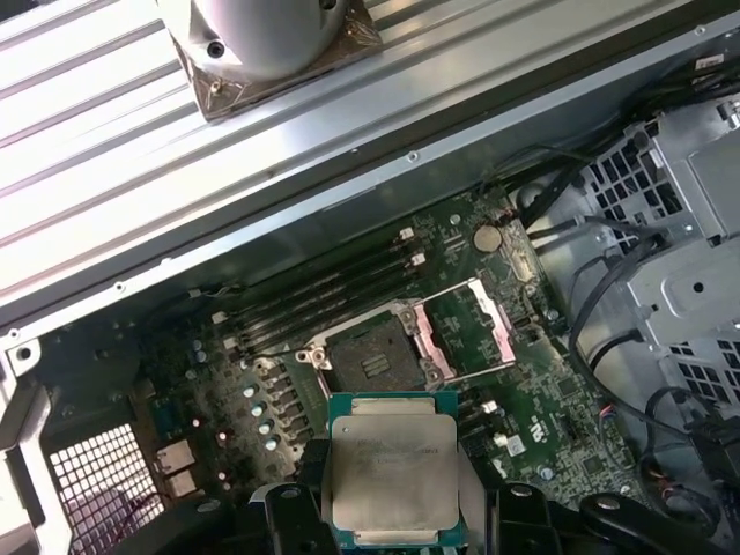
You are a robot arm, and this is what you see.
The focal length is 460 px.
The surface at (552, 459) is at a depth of 33 centimeters.
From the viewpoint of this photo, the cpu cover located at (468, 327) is 34 centimeters away.
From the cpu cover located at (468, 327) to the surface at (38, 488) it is 27 centimeters.
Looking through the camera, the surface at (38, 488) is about 21 centimeters away.
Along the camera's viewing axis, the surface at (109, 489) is 26 centimeters out.
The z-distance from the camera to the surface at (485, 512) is 11 centimeters.
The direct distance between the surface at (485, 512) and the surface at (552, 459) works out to 25 centimeters.
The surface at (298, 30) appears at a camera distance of 33 centimeters.
